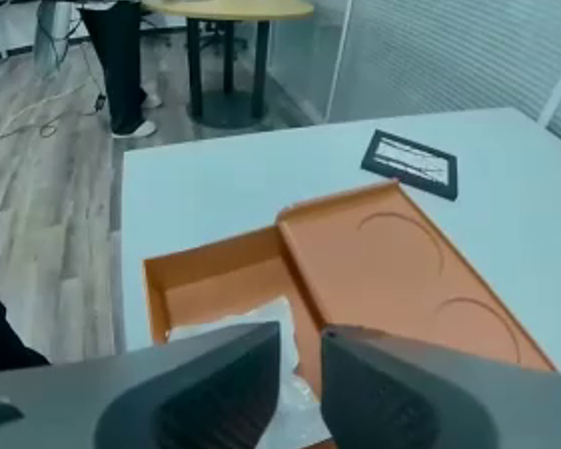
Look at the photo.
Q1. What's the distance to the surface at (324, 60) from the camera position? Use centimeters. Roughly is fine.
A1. approx. 160 centimeters

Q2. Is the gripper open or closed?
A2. The gripper is slightly open, with a gap between its two fingers.

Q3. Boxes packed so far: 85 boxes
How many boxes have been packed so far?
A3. So far, 85 boxes have been packed.

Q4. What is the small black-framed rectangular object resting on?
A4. On the white table

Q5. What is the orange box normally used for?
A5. It is normally used for holding and storing things.

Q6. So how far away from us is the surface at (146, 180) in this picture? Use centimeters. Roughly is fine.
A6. approx. 39 centimeters

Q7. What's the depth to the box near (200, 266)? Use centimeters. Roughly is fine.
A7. approx. 28 centimeters

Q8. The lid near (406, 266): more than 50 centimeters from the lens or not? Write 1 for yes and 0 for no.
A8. 0

